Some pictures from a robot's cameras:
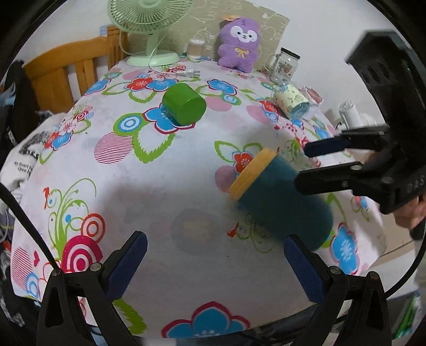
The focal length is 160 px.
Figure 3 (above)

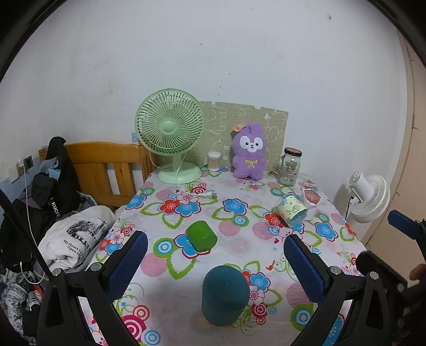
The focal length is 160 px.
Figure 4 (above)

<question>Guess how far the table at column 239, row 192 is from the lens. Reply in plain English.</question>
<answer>The camera sees the table at column 239, row 192 at a depth of 550 millimeters.</answer>
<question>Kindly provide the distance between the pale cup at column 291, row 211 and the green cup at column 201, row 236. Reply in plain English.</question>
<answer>The Euclidean distance from the pale cup at column 291, row 211 to the green cup at column 201, row 236 measures 233 millimeters.</answer>
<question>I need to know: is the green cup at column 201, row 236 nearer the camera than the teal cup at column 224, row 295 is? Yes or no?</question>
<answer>no</answer>
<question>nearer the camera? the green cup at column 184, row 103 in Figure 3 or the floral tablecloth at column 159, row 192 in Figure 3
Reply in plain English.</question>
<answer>When the green cup at column 184, row 103 in Figure 3 and the floral tablecloth at column 159, row 192 in Figure 3 are compared by distance to the camera, the closer is the floral tablecloth.</answer>
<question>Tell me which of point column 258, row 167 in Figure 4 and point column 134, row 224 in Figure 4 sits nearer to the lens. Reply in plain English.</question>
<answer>Of point column 258, row 167 in Figure 4 and point column 134, row 224 in Figure 4, the camera is closer to point column 134, row 224 in Figure 4.</answer>
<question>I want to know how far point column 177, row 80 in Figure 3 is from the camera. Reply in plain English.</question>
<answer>The camera sees point column 177, row 80 in Figure 3 at a depth of 312 millimeters.</answer>
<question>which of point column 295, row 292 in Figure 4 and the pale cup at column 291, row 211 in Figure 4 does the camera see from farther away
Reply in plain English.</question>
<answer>Of point column 295, row 292 in Figure 4 and the pale cup at column 291, row 211 in Figure 4, the one with the larger depth is the pale cup at column 291, row 211 in Figure 4.</answer>
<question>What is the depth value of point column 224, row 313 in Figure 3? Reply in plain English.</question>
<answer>The camera sees point column 224, row 313 in Figure 3 at a depth of 114 millimeters.</answer>
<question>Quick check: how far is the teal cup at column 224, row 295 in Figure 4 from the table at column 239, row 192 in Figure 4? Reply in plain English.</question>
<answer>The teal cup at column 224, row 295 in Figure 4 and the table at column 239, row 192 in Figure 4 are 420 millimeters apart.</answer>
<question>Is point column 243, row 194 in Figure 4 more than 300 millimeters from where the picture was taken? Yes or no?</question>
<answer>yes</answer>
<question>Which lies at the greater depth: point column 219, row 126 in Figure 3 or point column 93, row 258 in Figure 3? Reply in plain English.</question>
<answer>Between point column 219, row 126 in Figure 3 and point column 93, row 258 in Figure 3, the one lying at greater depth is point column 219, row 126 in Figure 3.</answer>
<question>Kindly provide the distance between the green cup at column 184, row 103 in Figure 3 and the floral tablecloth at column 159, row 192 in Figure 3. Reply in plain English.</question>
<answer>The direct distance between the green cup at column 184, row 103 in Figure 3 and the floral tablecloth at column 159, row 192 in Figure 3 works out to 116 millimeters.</answer>
